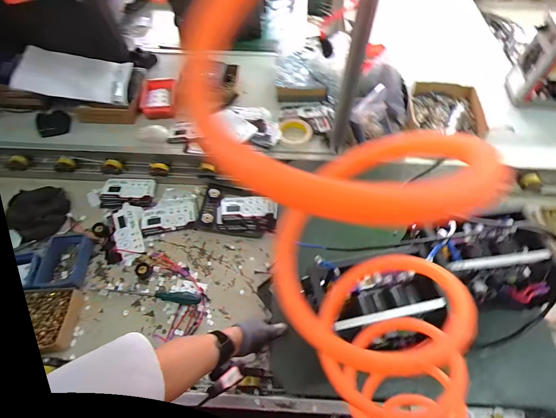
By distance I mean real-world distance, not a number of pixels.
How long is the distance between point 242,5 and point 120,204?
2.617ft

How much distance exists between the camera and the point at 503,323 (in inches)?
26.30

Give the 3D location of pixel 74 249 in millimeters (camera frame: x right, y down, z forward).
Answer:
(-524, 105, 804)

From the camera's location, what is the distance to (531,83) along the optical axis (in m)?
0.96

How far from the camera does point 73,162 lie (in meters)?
0.90

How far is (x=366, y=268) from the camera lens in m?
0.20

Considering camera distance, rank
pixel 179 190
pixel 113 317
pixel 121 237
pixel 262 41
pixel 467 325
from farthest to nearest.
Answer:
pixel 262 41 > pixel 179 190 > pixel 121 237 > pixel 113 317 > pixel 467 325

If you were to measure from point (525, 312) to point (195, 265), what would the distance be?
2.514 feet

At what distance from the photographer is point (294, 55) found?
3.426 ft

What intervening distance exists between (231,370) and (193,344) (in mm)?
102

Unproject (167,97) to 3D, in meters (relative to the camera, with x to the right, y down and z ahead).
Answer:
(-0.345, -0.346, 0.975)

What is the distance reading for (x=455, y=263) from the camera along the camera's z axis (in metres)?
0.57

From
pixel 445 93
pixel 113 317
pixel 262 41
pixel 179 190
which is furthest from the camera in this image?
pixel 262 41

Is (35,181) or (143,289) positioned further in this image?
(35,181)

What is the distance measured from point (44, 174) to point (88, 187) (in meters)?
0.11

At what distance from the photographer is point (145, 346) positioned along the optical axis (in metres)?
0.34

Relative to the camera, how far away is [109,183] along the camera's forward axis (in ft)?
2.93

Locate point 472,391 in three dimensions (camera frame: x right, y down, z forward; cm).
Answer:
(37.9, 35.5, 60.8)

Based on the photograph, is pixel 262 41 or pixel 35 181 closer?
pixel 35 181

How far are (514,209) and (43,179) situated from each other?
117.2 centimetres

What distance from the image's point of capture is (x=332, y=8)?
1.00m

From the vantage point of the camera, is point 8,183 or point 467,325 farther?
point 8,183

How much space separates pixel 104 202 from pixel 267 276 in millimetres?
508
